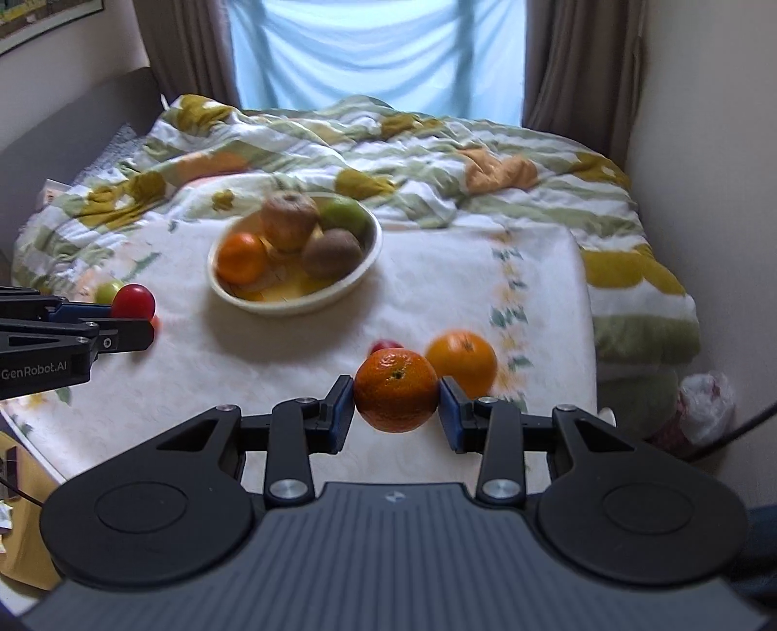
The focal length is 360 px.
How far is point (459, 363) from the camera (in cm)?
25.5
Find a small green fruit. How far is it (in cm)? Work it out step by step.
Position in the image: (344, 213)
Edge pixels: (319, 211), (368, 221)
Size in the image = sqrt((368 - 319)^2 + (221 - 211)^2) = 50 px
Physical size: about 5.5 cm
Depth = focal length * physical size / size in the image = 360 * 5.5 / 50 = 39.6 cm
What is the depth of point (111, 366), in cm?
30.3
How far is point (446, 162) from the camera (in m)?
0.832
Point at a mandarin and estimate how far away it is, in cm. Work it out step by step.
Position in the image: (395, 386)
Edge pixels: (354, 390), (438, 390)
Size in the image = 438 - 354 = 84 px
Physical size: about 3.1 cm
Depth = focal length * physical size / size in the image = 360 * 3.1 / 84 = 13.3 cm
